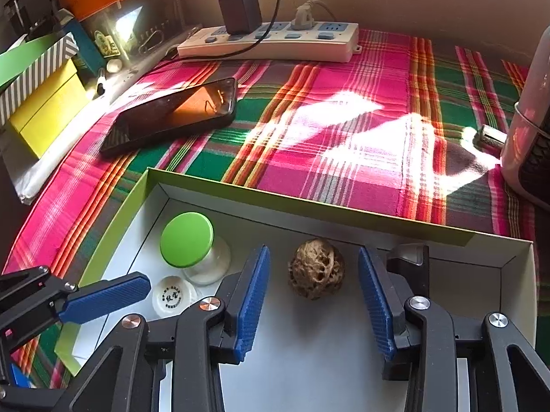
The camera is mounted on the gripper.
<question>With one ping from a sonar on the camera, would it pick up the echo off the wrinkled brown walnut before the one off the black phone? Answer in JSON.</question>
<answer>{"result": "yes"}</answer>
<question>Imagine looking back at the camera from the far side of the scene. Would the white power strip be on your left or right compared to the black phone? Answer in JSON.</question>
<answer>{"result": "left"}</answer>
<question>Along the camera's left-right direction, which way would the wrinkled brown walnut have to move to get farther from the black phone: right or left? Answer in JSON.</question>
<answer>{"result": "right"}</answer>
